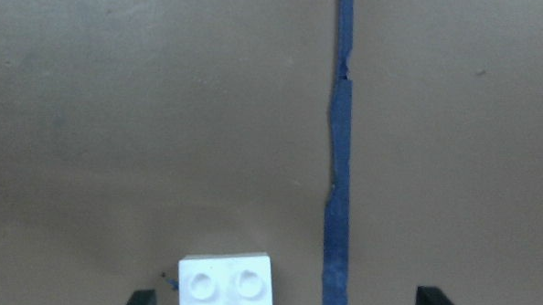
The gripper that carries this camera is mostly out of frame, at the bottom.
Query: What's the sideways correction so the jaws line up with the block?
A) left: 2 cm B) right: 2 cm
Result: A
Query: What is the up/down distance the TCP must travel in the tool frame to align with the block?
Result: up: 1 cm
